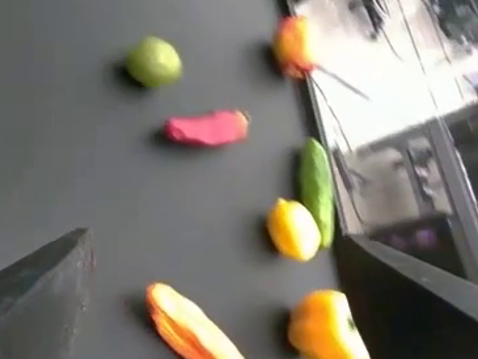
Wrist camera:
In gripper coordinates, the offset from the fingertips to the lime @ 152,63 is 4.3cm left, 1.2cm up and 33.7cm forward.
